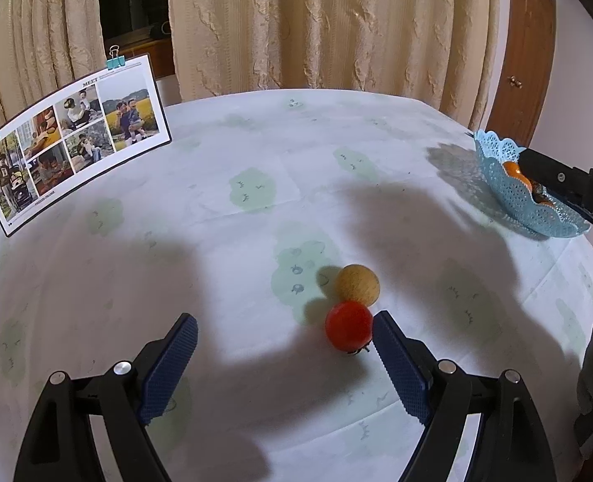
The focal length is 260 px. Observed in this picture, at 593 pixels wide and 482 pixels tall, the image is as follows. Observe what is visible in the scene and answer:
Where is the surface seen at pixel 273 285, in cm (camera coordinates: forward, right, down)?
(16.2, -1.5, 2.9)

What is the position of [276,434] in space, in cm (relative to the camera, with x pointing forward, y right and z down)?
(9.9, -0.8, 9.6)

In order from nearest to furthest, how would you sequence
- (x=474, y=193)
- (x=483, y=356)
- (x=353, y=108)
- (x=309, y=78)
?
1. (x=483, y=356)
2. (x=474, y=193)
3. (x=353, y=108)
4. (x=309, y=78)

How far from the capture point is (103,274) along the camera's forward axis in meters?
0.157

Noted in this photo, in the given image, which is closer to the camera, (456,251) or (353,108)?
(456,251)

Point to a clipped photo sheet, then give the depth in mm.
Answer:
(76,146), 221 mm

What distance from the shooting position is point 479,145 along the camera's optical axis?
0.232 metres

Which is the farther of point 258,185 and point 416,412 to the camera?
point 258,185

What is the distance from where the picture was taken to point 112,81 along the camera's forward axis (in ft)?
0.725

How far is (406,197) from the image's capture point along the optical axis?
235mm

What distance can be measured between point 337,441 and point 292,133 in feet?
1.088

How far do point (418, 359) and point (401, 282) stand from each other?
97 millimetres

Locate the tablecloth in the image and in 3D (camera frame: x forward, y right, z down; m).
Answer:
(369, 146), at (0.308, 0.096, -0.123)

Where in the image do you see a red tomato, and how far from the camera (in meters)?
(349, 326), 0.123 meters

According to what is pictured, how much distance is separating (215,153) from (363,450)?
0.311 meters

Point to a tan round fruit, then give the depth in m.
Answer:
(357, 284), 0.141 m

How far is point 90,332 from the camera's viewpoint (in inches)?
4.86

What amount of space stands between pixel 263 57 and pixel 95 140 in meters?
0.426

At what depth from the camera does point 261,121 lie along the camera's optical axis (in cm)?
34.9

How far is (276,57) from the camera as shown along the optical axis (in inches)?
23.06

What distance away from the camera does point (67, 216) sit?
0.668 feet
